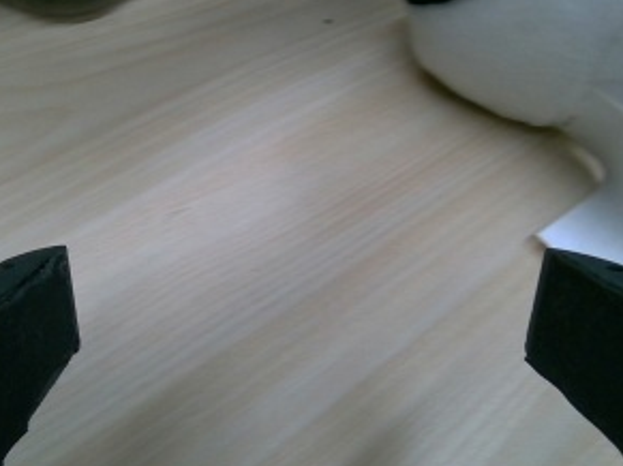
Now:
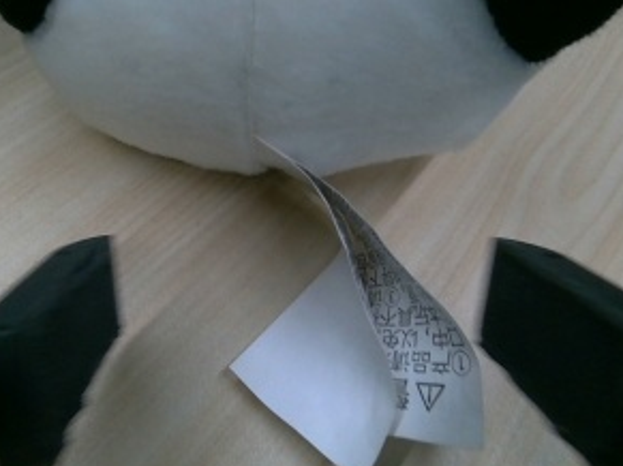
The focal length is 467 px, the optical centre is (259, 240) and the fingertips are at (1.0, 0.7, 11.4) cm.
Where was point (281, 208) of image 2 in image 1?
[552, 154]
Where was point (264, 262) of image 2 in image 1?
[544, 183]
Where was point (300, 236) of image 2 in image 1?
[568, 172]
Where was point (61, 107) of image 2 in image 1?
[398, 59]
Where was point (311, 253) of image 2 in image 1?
[577, 184]
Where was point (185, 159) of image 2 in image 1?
[498, 105]
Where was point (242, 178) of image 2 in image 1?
[527, 128]
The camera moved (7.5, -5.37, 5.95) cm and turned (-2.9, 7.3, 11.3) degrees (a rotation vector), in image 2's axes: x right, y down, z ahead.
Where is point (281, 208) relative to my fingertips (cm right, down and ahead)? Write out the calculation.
Match in image 1: (552, 154)
Lens distortion: small
Corrected for the turn = (552, 154) rotated by (2.9, -7.3, -11.3) degrees = (455, 88)
Disparity in x = 455 − 281 = 174 px
Pixels from centre = 455 − 259 = 196 px
Depth = (focal length × move right − pixels from centre × move ahead) / disparity = (467 × 7.5 − 196 × 5.95) / 174 = (3502.5 − 1166.2) / 174 = 2336.3 / 174 = 13.4 cm
Right of the camera = (x − centre x) × depth / focal length = (281 − 259) × 13.4 / 467 = 0.6 cm
Down from the camera = (y − centre y) × depth / focal length = (208 − 240) × 13.4 / 467 = -0.9 cm
From the fingertips = (right, down, depth) − fingertips = (0.6, -0.9, 13.4) − (1.0, 0.7, 11.4) = (-0.4, -1.6, 2.0) cm
Between the fingers? no
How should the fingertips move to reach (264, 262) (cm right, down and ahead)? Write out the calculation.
Match in image 1: (544, 183)
Lens distortion: small
Corrected for the turn = (544, 183) rotated by (2.9, -7.3, -11.3) degrees = (453, 117)
Disparity in x = 453 − 264 = 189 px
Pixels from centre = 453 − 259 = 194 px
Depth = (focal length × move right − pixels from centre × move ahead) / disparity = (467 × 7.5 − 194 × 5.95) / 189 = (3502.5 − 1154.3) / 189 = 2348.2 / 189 = 12.4 cm
Right of the camera = (x − centre x) × depth / focal length = (264 − 259) × 12.4 / 467 = 0.1 cm
Down from the camera = (y − centre y) × depth / focal length = (262 − 240) × 12.4 / 467 = 0.6 cm
From the fingertips = (right, down, depth) − fingertips = (0.1, 0.6, 12.4) − (1.0, 0.7, 11.4) = (-0.9, -0.1, 1.0) cm
Between the fingers? maybe
